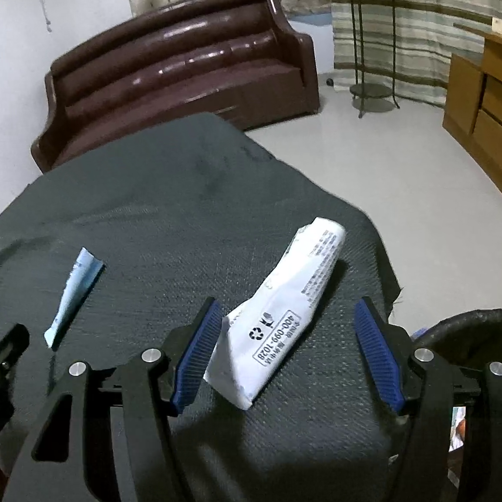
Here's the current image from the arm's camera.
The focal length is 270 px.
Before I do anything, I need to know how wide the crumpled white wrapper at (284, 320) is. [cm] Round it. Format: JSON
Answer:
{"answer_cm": 3}
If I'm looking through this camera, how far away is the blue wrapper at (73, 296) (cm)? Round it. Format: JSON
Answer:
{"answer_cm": 15}
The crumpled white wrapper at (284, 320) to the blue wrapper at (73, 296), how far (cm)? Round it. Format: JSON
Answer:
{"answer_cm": 16}
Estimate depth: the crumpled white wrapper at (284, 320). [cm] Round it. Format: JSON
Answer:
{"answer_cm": 11}
